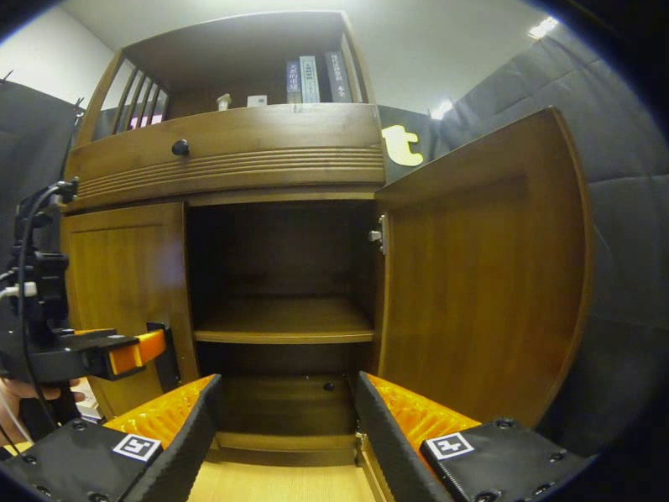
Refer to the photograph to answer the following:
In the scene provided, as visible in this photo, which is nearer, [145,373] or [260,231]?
[145,373]

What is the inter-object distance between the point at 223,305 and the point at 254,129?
0.42 metres

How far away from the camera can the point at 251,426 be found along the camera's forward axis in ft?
1.50

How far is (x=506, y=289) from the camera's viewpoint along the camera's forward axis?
137mm

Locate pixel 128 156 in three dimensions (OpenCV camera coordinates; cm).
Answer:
(-31.7, -18.1, 31.0)

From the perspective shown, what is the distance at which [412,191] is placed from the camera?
0.850 ft

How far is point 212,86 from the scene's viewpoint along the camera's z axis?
0.69 meters

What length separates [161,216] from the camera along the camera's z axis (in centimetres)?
31.4

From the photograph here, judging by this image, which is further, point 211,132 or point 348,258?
point 348,258

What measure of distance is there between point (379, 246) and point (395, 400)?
26.8 cm

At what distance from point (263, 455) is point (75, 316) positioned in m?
0.53

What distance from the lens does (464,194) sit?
177 millimetres

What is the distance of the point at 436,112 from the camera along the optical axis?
1244mm

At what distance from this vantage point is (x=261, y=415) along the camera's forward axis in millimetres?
506

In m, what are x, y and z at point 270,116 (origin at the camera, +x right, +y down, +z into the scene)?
(-0.083, -0.223, 0.337)

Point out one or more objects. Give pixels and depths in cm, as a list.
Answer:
- bare shelf (280,323): 42.8 cm
- round knob (180,148): 30.7 cm

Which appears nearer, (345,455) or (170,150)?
(170,150)

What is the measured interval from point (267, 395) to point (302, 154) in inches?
25.70
